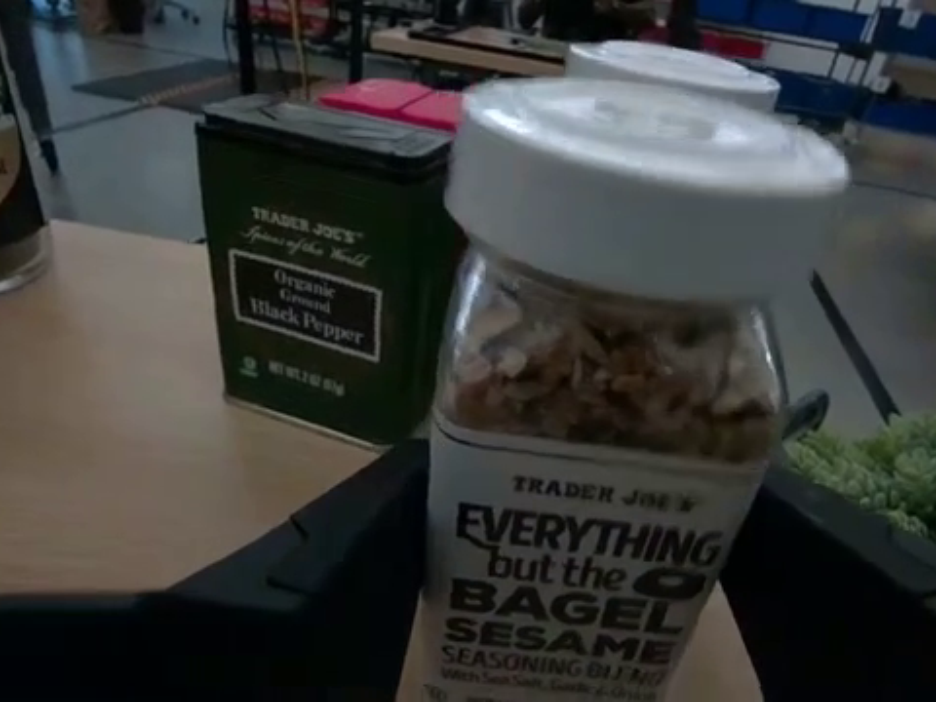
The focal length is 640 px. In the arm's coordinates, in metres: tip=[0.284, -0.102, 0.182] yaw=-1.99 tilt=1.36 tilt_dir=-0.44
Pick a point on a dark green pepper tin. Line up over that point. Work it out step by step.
Dark green pepper tin: at (324, 264)
Spot straight below the gripper: (532, 634)
Offset right in the picture ≈ -0.056 m
Offset up in the picture ≈ 0.059 m
Picture right, in the arm's axes = (cos(yaw), sin(yaw)) = (cos(-1.99), sin(-1.99)) = (-0.407, -0.913)
Picture up, in the arm's axes = (-sin(yaw), cos(yaw)) = (0.913, -0.407)
Move = offset right × picture right + offset up × picture up = -0.056 × (-0.407, -0.913) + 0.059 × (0.913, -0.407) = (0.077, 0.027) m
Target = tip + move = (0.284, -0.102) + (0.077, 0.027) = (0.361, -0.075) m
Length of the move = √(0.077² + 0.027²) = 0.082 m
Lined up already (within 0.02 m)? 0.082 ≥ 0.02, so no
